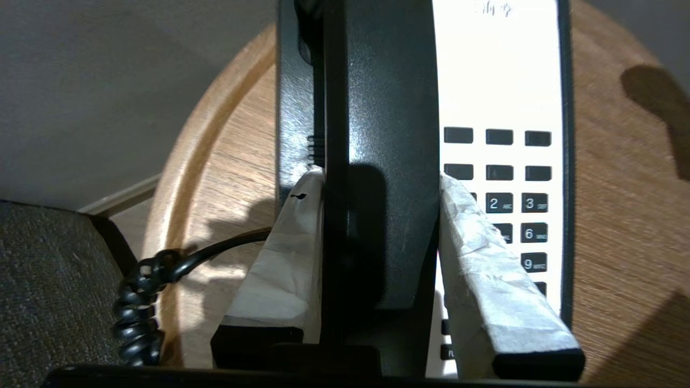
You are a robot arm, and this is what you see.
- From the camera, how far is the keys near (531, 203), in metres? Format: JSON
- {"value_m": 0.174}
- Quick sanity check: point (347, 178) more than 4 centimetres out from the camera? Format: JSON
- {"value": true}
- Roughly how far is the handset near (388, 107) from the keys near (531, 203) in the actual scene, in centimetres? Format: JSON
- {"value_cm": 11.3}
